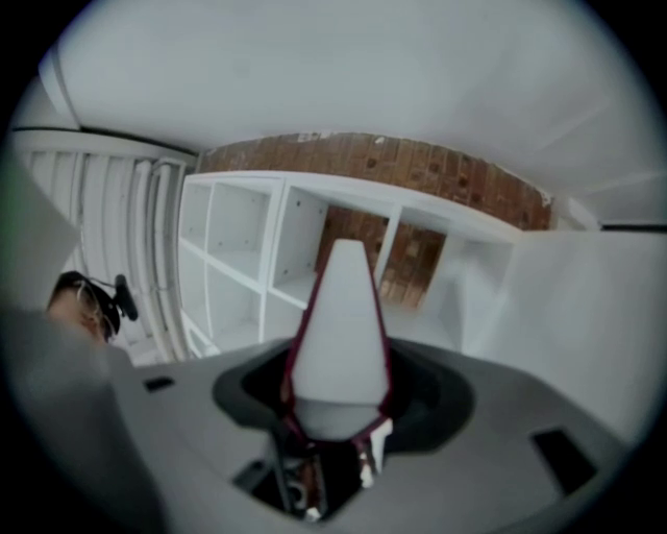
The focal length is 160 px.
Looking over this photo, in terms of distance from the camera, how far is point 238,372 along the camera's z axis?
5.4cm

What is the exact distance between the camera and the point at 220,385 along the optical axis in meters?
0.045

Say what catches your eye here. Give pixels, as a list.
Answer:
- book (339, 344)

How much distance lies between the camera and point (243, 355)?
6.8 cm
